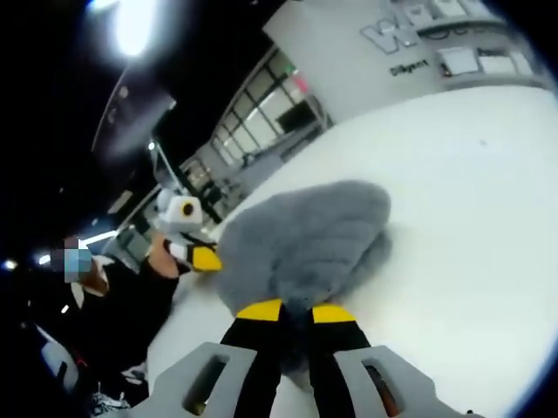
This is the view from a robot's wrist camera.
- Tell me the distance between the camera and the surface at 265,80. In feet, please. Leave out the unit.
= 10
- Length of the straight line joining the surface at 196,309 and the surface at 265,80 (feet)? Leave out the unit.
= 14
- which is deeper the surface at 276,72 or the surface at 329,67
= surface at 276,72
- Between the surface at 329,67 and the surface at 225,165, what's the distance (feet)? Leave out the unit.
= 17
